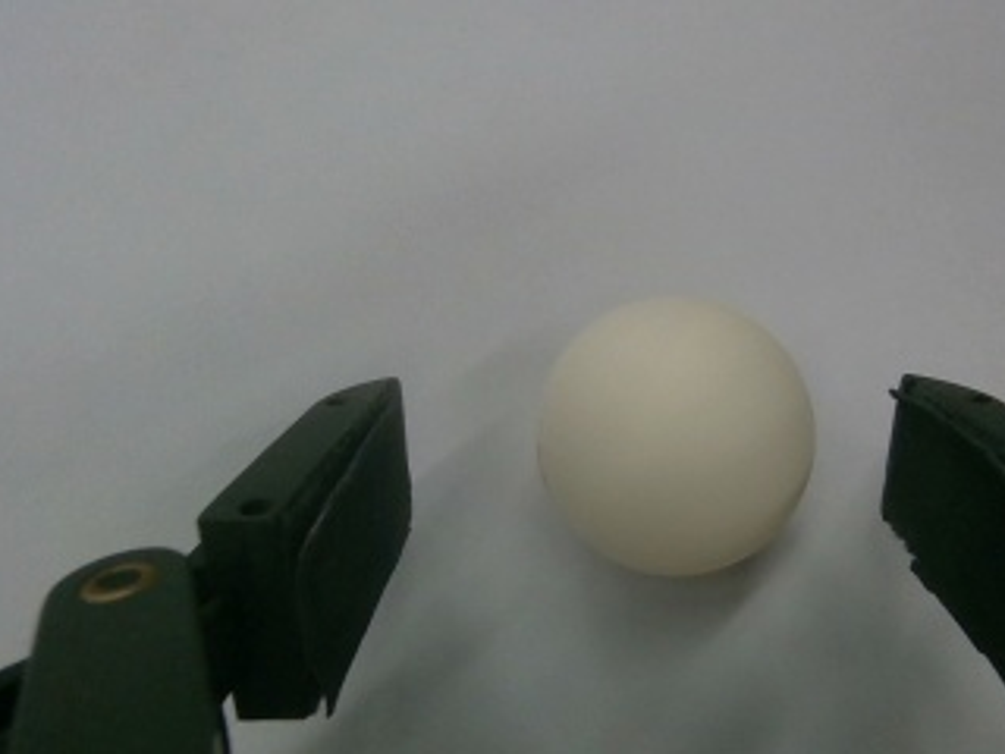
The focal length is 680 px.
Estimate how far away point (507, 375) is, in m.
0.128
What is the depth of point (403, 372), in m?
0.126
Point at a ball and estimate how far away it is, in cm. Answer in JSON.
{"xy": [676, 435], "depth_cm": 8.5}
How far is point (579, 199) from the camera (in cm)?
15.3
